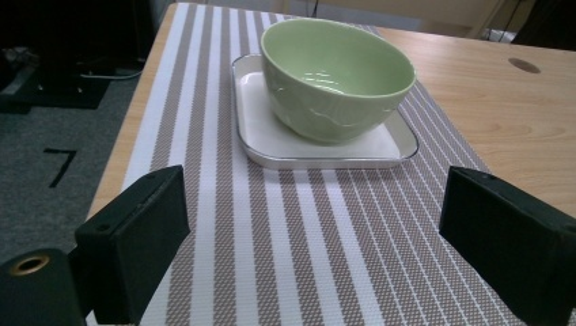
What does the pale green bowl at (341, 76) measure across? 10.8 centimeters
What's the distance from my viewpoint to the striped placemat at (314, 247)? 18.3 centimeters
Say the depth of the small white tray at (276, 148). 23.6 centimeters
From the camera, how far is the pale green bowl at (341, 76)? 28.4 centimeters
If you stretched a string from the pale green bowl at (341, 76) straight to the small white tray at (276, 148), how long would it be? 10.5 centimeters
